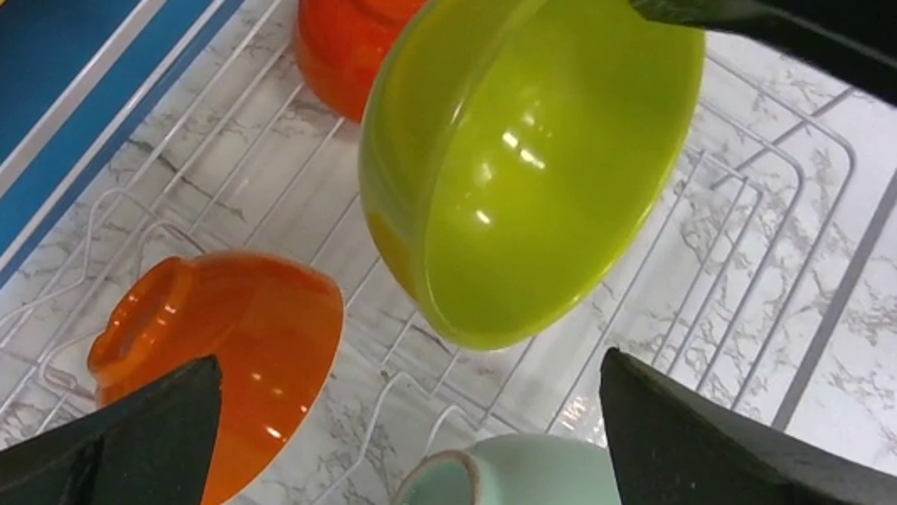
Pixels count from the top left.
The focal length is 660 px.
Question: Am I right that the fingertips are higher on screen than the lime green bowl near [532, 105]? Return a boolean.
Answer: False.

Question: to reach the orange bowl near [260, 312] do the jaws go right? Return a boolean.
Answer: False

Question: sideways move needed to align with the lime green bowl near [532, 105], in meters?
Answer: 0.039 m right.

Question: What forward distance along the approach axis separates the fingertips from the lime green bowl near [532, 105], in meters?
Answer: 0.099 m.

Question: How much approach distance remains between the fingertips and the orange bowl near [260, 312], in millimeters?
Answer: 68 mm.

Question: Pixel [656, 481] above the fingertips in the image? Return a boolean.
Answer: False.

